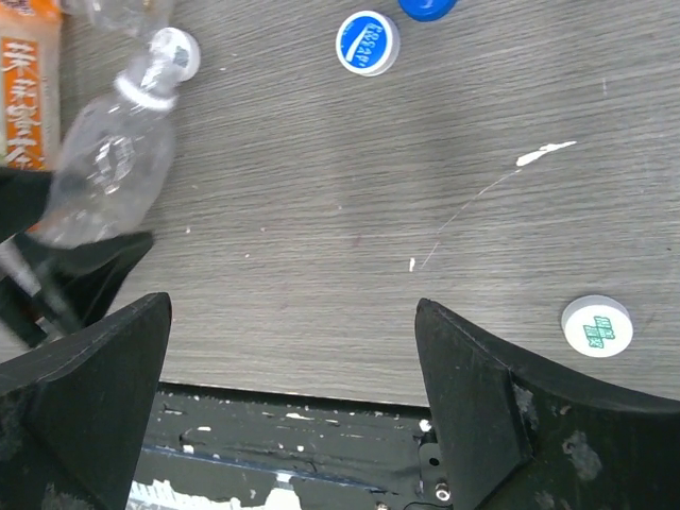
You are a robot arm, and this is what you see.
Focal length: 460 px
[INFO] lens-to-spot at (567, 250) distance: 245 millimeters
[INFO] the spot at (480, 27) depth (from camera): 226 millimeters
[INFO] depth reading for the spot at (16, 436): 67 millimeters
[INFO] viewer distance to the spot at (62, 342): 98 millimeters
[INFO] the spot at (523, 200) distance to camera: 244 millimeters
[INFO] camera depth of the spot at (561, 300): 253 millimeters
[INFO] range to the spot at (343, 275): 291 millimeters
